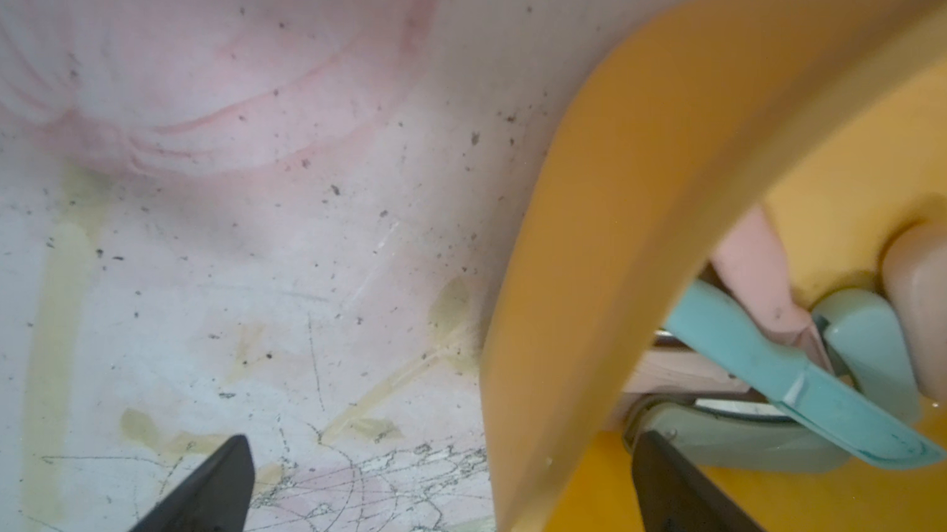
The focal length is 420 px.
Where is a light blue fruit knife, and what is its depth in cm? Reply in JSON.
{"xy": [707, 322], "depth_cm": 12.5}
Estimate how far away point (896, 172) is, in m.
0.12
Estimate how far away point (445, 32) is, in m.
0.09
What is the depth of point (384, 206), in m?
0.11
